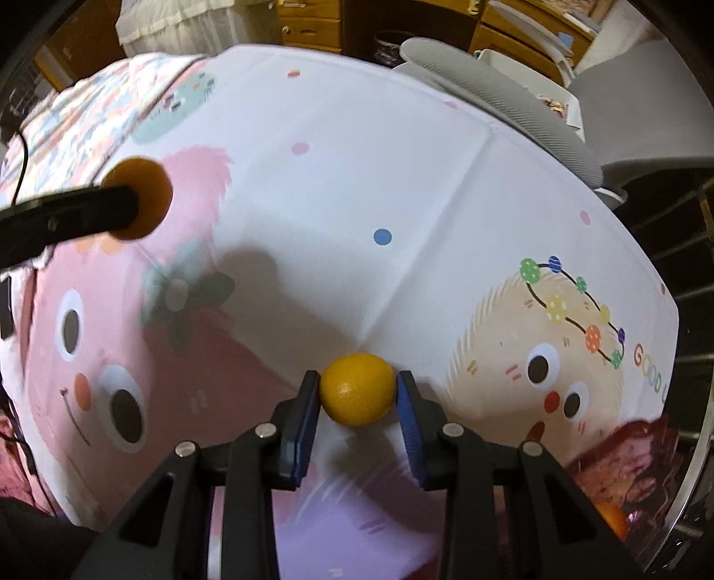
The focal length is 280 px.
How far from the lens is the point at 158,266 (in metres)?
0.15

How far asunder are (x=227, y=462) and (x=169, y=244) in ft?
0.52

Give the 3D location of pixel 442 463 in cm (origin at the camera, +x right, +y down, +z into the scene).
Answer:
(2.4, 4.5, 6.7)

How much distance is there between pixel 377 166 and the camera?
0.537 ft

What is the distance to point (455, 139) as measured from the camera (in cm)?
16.9

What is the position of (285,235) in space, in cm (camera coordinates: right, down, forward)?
(-4.4, -4.3, 15.5)

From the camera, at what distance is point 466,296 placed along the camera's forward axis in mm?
150

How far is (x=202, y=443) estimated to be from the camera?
0.13m

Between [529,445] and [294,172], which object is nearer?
[529,445]

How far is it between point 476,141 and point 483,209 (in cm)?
6.6

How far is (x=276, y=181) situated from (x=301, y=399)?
5.47 inches

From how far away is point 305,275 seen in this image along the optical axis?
0.15 m

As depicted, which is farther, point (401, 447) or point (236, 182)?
point (236, 182)

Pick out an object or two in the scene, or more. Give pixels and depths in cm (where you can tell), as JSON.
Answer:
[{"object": "smaller yellow-orange fruit", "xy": [359, 389], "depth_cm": 10.5}, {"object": "red bag", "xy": [624, 464]}]

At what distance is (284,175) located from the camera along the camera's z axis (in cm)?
16.2

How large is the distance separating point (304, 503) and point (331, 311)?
11.7cm

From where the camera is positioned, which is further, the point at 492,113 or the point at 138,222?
the point at 492,113

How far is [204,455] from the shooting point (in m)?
0.07
